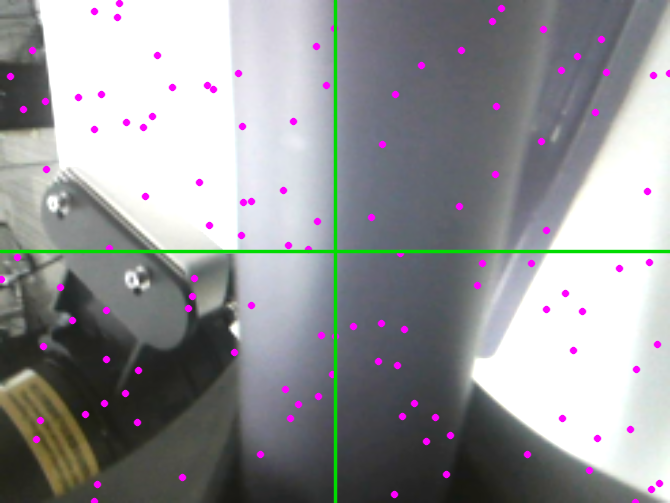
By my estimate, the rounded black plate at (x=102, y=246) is 24.2 centimetres from the camera.
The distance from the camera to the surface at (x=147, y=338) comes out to 24.7 centimetres.
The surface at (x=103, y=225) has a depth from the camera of 23.9 centimetres.
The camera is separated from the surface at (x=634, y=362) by 21.0 centimetres.
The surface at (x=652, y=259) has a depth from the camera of 19.7 centimetres.
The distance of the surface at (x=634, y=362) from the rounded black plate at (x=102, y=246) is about 19.4 centimetres.
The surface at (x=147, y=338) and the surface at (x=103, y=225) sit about 4.7 centimetres from each other.
